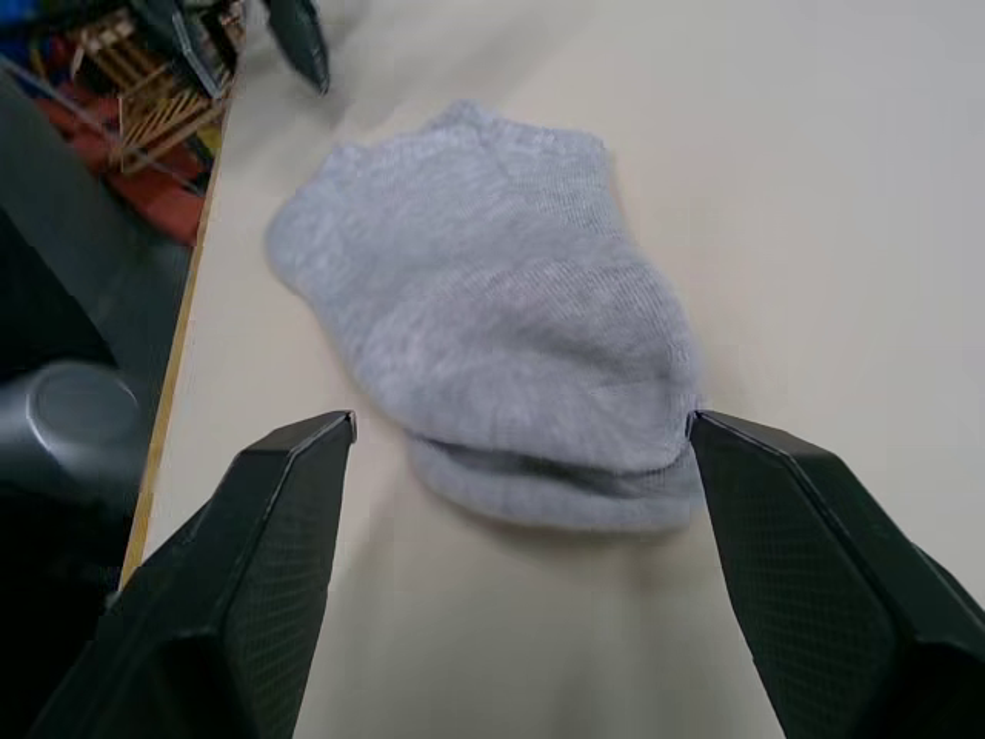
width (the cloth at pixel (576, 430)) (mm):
75
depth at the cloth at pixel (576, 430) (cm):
12.8
